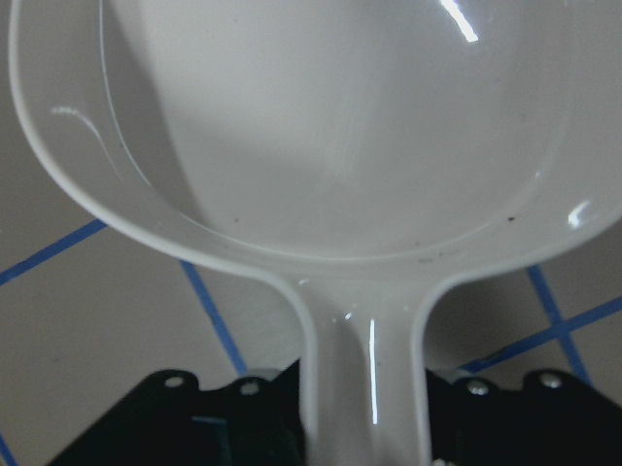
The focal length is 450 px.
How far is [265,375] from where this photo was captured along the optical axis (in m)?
0.116

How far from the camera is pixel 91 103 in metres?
0.203

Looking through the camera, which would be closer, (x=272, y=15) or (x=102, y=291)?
(x=272, y=15)

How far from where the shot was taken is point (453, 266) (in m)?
0.159

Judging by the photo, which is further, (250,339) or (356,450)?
(250,339)

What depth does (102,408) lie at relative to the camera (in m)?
0.383

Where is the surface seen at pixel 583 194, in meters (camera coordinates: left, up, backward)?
(-0.101, 0.014, -0.168)

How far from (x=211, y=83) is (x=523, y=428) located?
0.627ft

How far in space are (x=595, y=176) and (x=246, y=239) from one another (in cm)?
14.4

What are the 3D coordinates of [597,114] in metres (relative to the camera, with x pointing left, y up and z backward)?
(-0.113, 0.048, -0.180)

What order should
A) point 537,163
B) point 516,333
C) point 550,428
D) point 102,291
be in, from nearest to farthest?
point 550,428
point 537,163
point 516,333
point 102,291

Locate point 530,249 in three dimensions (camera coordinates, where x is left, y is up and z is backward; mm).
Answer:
(-75, -6, -158)

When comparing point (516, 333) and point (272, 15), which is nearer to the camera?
point (272, 15)

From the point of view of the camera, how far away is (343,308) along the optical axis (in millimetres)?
132

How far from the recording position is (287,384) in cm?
10.8

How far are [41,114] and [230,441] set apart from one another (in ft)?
0.504

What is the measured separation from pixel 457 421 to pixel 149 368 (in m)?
0.328

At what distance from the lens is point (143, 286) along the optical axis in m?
0.368

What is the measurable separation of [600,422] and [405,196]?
0.452ft

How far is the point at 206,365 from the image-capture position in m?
0.365

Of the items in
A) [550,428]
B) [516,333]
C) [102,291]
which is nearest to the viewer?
[550,428]

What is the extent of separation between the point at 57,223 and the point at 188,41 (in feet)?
0.780

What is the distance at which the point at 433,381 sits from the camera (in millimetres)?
114
